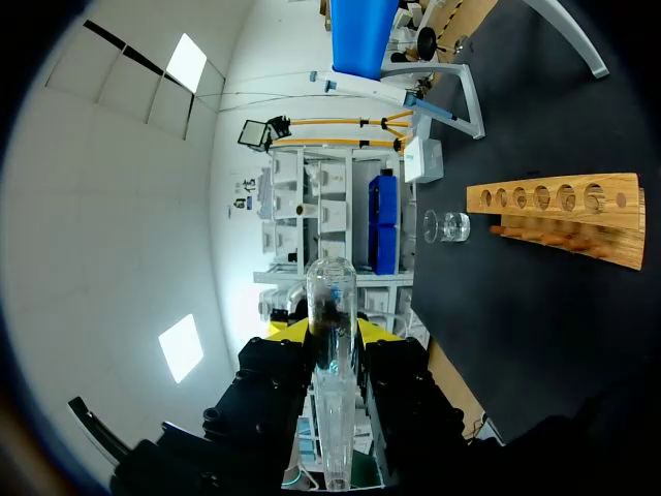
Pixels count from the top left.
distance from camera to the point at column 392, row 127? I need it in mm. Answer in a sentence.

From where the picture was taken, the point at column 392, row 127 is about 2080 mm away.

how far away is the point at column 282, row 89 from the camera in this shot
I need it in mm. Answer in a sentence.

The point at column 282, row 89 has a depth from the camera of 2173 mm.

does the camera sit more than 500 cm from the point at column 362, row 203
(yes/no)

no

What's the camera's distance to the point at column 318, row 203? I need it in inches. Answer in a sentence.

Seen from the camera, the point at column 318, row 203 lies at a depth of 68 in.

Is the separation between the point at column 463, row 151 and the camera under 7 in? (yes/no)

no

